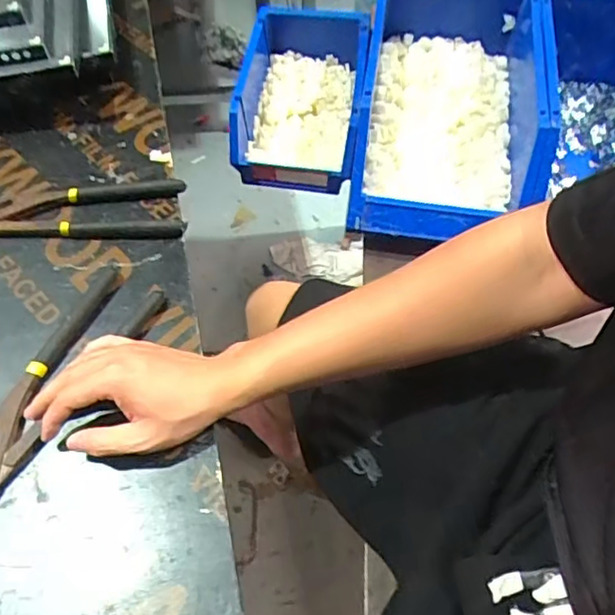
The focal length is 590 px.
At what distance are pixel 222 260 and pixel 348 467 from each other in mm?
904

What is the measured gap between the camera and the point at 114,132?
655 mm

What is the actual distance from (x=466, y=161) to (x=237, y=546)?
79.0cm

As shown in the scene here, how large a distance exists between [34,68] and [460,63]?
53.4 centimetres

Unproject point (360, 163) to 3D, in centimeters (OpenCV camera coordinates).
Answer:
(6.1, -16.4, 67.7)

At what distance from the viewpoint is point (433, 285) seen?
424 mm

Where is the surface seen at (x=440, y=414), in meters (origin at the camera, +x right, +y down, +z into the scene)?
(0.115, 0.092, 0.512)

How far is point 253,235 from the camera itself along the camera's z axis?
1.417 m

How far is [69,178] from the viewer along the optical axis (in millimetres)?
611

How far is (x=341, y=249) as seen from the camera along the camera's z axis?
138.3 centimetres

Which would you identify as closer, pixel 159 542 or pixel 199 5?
pixel 159 542

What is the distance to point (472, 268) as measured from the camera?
0.414 meters

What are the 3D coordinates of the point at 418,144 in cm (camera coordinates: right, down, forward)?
(14.0, -20.7, 75.4)

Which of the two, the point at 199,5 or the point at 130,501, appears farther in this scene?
the point at 199,5

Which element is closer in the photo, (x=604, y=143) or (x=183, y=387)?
(x=183, y=387)

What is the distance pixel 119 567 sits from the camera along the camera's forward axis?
17.26 inches

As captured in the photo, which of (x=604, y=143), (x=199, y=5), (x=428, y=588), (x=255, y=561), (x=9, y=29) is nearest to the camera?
(x=428, y=588)

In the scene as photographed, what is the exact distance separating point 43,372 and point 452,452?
35.9 centimetres

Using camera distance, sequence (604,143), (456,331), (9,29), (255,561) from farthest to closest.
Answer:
(255,561)
(604,143)
(9,29)
(456,331)

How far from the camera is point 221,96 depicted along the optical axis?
153.3 centimetres

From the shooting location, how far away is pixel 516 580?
430 millimetres

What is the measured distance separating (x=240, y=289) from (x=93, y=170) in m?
0.788

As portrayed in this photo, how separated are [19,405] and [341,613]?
819 millimetres
